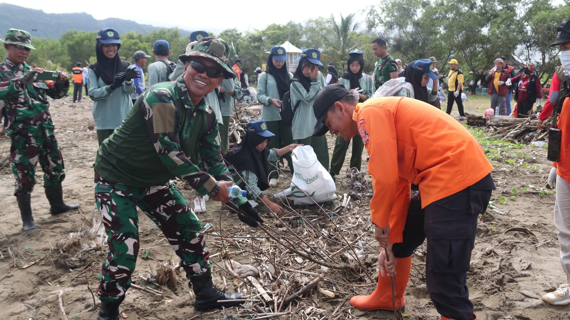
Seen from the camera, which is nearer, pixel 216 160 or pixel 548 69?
pixel 216 160

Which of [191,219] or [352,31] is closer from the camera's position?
[191,219]

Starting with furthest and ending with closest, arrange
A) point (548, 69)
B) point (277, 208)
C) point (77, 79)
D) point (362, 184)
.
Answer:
point (548, 69) > point (77, 79) > point (362, 184) > point (277, 208)

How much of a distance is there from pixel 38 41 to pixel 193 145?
194 ft

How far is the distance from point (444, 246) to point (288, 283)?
1.41 metres

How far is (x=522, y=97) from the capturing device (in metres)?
9.95

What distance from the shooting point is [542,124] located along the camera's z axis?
3.71 metres

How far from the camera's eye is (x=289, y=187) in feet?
18.1

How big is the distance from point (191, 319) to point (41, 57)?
4267 centimetres

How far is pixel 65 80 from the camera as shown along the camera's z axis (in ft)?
14.5

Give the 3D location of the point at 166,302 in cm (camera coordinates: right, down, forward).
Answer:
(-97, 117, 292)

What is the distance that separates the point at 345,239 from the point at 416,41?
33535mm

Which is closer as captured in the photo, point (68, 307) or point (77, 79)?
point (68, 307)

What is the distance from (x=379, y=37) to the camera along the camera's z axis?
6.02m

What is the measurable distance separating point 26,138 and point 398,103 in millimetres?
4156

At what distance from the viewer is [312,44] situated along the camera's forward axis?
62.3 meters

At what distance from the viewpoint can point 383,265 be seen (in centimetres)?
247

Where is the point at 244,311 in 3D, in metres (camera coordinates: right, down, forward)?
(-0.31, 1.15, 2.69)

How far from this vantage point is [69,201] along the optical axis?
521 centimetres

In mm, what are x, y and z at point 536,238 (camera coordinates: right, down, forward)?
(2616, 822, 3711)

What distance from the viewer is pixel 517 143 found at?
27.2ft

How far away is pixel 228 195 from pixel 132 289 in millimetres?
1456

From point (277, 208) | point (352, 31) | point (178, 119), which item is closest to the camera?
point (178, 119)
